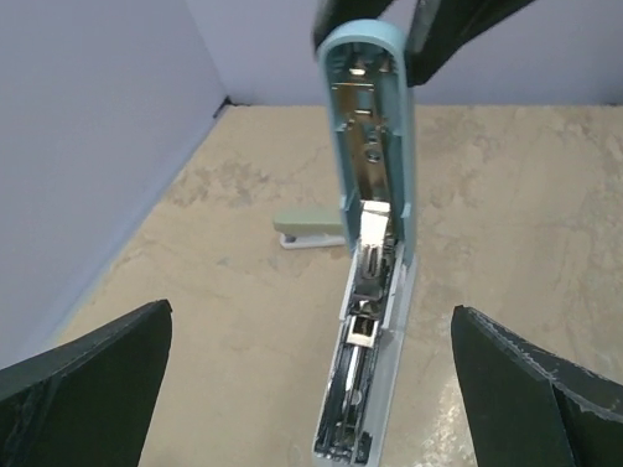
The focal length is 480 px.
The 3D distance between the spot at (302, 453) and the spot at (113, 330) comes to 373 mm.
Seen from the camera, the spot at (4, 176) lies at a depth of 595 mm.
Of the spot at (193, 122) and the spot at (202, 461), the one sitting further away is the spot at (193, 122).
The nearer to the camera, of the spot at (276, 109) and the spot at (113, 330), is the spot at (113, 330).
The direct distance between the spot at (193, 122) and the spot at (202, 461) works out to 593 mm.
